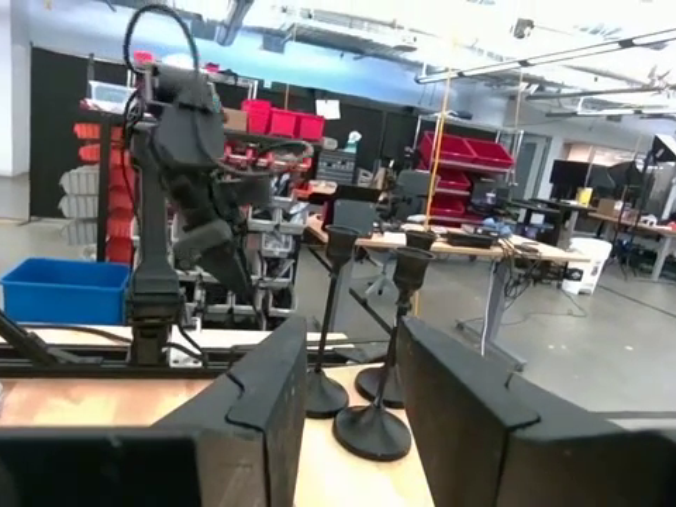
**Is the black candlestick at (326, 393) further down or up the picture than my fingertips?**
In the picture, the black candlestick at (326, 393) appears further down.

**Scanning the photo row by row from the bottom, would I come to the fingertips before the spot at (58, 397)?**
No.

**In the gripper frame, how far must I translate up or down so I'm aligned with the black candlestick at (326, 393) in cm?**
You need 21.6 centimeters down.

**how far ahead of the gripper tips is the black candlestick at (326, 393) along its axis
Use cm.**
Approx. 26.0 centimeters.

